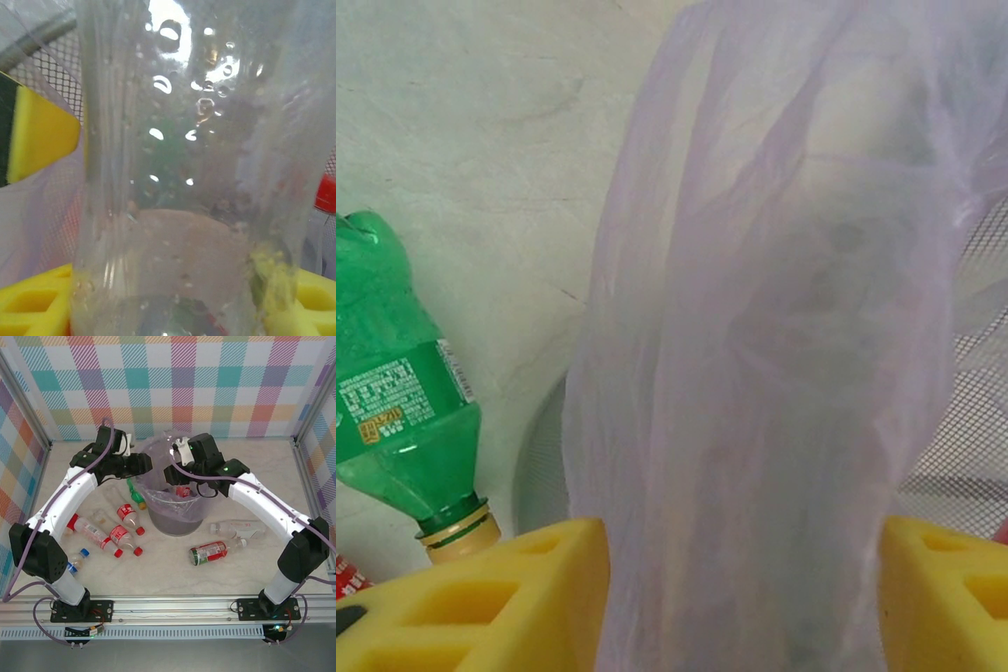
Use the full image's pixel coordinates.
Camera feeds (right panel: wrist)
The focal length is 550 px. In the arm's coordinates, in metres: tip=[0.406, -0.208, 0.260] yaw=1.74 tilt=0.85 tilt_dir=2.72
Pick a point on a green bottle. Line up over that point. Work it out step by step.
Green bottle: at (385, 406)
Where the gripper would land: (497, 489)
Error right in the image: about -0.054 m
Error up in the image: about 0.037 m
Image right, in the arm's axes = (cos(yaw), sin(yaw)) = (cos(1.74), sin(1.74)) = (-0.168, 0.986)
Image up, in the arm's axes = (-sin(yaw), cos(yaw)) = (-0.986, -0.168)
Move = error right * image right + error up * image up = -0.054 * (-0.168, 0.986) + 0.037 * (-0.986, -0.168) = (-0.027, -0.059) m
Goal = tip + move = (0.406, -0.208) + (-0.027, -0.059) = (0.379, -0.267) m
Length of the move = sqrt((-0.027)^2 + (-0.059)^2) = 0.065 m
Lined up already (within 0.02 m)? 0.065 >= 0.02, so no
